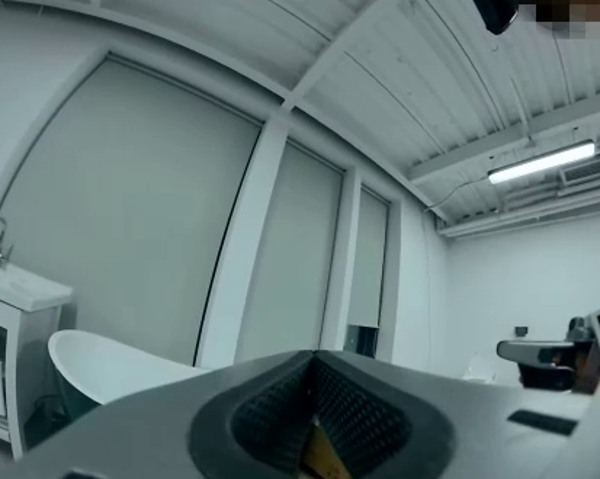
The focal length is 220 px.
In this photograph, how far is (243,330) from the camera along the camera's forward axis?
1.516 metres

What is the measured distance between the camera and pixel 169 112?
1455mm

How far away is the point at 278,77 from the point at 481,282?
354.4 cm

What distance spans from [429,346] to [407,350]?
0.543 meters

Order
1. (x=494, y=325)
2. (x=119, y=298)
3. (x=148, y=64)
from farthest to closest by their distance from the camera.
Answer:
(x=494, y=325)
(x=148, y=64)
(x=119, y=298)

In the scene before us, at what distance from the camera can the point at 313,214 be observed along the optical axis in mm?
2030

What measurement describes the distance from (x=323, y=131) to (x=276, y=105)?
516mm

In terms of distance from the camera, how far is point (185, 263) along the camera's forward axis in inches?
54.40

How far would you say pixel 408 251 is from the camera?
8.008 feet

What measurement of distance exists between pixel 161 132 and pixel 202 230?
817mm

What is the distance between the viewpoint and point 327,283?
198.0cm

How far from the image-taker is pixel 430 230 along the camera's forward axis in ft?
9.316

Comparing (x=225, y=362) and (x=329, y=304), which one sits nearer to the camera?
(x=225, y=362)

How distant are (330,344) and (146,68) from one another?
2.821 m

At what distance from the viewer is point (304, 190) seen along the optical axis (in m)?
2.018

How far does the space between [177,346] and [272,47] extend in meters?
2.340

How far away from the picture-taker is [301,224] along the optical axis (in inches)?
76.38

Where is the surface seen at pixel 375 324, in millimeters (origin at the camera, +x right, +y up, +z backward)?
(825, -938, -2239)

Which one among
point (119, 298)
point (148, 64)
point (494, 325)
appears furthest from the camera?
point (494, 325)

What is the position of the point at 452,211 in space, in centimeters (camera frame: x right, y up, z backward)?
(227.9, 43.0, -286.0)

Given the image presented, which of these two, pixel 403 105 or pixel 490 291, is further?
pixel 490 291

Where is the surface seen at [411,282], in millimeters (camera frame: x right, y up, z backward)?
(1312, -507, -2374)
